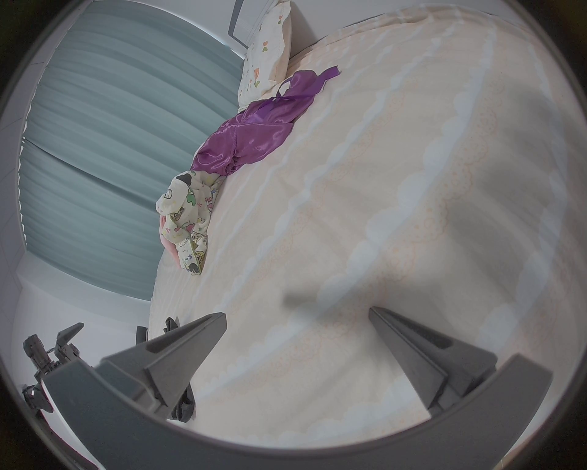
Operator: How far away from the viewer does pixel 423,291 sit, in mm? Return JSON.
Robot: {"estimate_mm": 62}
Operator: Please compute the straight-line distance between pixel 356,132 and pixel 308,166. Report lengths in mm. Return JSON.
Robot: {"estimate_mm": 56}
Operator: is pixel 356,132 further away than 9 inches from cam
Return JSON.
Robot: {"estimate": false}
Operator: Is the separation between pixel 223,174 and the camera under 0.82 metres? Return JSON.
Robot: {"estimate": true}
